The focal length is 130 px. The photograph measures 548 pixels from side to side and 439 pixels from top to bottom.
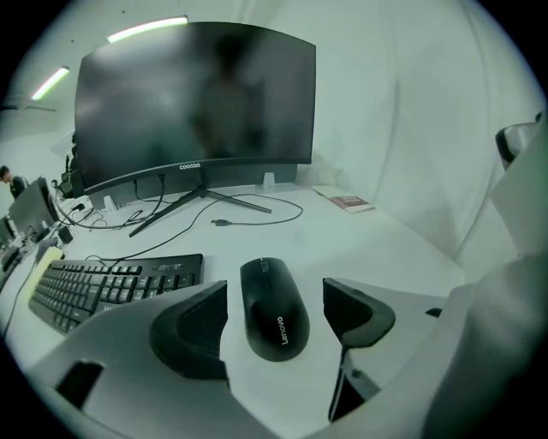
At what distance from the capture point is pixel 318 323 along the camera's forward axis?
11.2cm

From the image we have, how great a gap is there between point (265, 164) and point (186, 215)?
21.9 centimetres

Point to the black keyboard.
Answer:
(111, 285)

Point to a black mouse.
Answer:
[274, 307]

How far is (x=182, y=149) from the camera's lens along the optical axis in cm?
20.7

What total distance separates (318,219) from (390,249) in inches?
6.62

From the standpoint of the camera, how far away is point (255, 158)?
277 millimetres

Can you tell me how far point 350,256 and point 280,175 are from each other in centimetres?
33.8

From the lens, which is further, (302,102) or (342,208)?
(342,208)

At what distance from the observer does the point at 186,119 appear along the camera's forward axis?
7.17 inches

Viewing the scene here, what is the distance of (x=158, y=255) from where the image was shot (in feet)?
0.531

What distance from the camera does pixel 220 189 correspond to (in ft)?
1.246

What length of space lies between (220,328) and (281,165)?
0.430 metres

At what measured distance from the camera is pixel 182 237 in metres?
0.204

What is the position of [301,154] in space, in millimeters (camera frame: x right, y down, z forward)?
(72, -170, 316)

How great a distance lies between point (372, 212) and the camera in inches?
13.36

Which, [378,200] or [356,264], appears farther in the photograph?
[378,200]

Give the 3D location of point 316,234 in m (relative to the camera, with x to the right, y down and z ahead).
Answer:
(0.081, 0.030, 0.242)

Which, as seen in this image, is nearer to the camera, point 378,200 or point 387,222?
point 387,222
